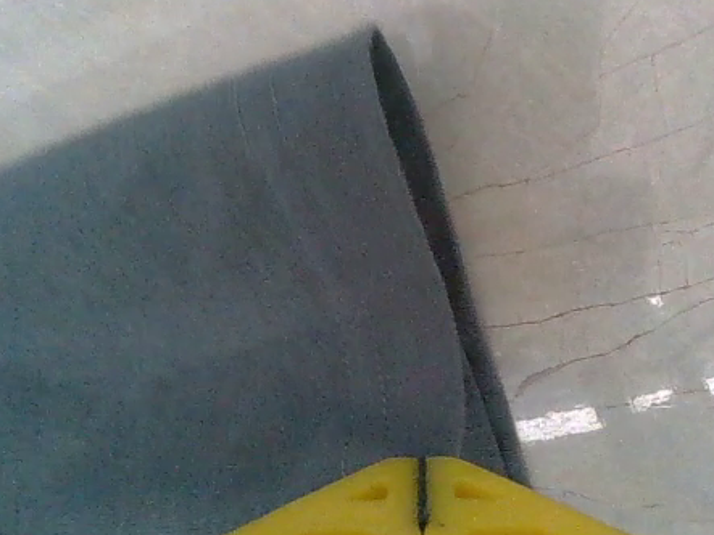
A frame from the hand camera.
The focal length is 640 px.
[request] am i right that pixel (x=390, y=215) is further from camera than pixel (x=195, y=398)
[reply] No.
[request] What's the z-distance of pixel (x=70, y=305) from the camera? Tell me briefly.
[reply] About 13.6 cm.
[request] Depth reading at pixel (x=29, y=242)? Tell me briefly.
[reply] Around 13.4 cm.
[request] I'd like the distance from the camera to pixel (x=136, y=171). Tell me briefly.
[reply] About 12.5 cm from the camera.
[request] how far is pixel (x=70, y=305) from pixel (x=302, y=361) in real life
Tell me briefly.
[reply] roughly 5.0 cm
